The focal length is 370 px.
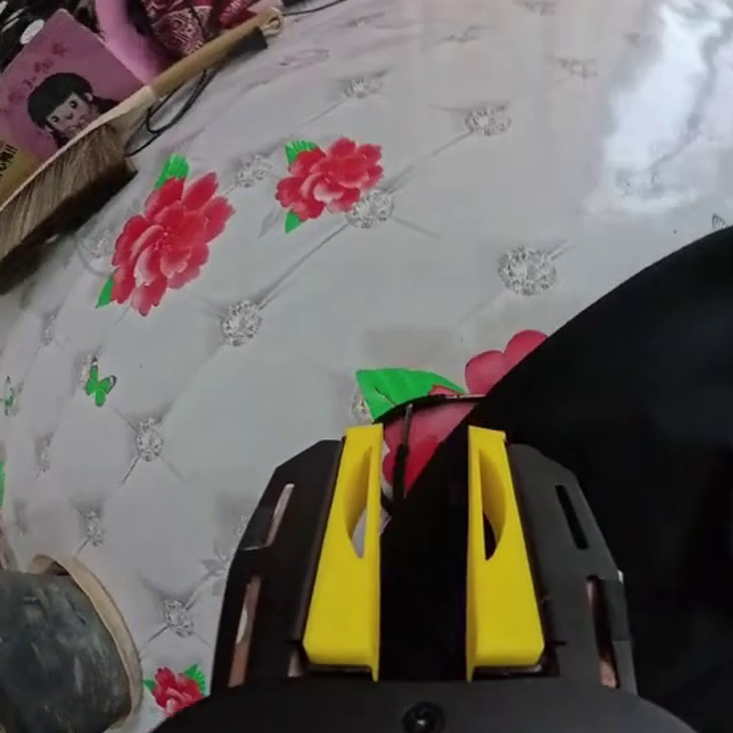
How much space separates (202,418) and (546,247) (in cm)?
28.4

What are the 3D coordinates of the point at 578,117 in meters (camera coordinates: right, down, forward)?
(0.169, -0.225, 0.254)

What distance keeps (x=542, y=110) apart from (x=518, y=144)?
52 mm

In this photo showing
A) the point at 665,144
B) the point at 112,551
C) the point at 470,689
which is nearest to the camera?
the point at 470,689

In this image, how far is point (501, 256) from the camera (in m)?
0.24

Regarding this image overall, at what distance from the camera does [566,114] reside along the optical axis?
0.845 ft

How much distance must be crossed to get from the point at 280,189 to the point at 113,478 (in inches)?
11.85

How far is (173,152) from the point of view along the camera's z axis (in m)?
0.38

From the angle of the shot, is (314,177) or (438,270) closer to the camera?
(438,270)

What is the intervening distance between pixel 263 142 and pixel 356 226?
0.16m

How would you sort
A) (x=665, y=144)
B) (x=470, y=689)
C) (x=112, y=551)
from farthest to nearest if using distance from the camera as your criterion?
(x=112, y=551) > (x=665, y=144) > (x=470, y=689)

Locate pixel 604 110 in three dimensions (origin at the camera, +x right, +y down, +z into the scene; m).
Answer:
(0.195, -0.240, 0.250)

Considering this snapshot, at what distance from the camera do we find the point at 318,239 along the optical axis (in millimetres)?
286

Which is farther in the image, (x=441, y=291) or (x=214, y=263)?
(x=214, y=263)

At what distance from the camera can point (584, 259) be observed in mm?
225

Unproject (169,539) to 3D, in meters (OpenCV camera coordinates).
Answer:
(-0.173, 0.137, 0.275)

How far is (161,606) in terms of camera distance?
268mm

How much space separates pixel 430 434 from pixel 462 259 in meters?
0.12

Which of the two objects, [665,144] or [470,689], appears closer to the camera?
[470,689]

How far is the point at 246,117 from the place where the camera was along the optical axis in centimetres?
35.5

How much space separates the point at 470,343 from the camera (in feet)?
0.77

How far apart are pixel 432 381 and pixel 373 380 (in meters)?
0.04

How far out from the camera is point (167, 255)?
0.34 meters
